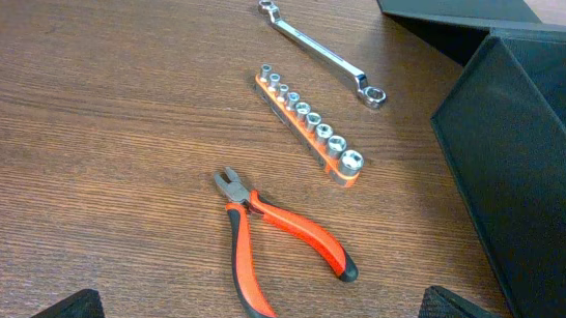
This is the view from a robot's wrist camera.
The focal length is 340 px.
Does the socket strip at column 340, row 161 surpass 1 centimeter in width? yes
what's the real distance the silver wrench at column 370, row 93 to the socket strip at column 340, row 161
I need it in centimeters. Roughly 9.4 centimeters in a straight line.
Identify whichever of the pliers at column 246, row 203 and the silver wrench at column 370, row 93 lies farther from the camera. The more distant is the silver wrench.
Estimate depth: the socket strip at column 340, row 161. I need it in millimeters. Close to 231 millimeters.
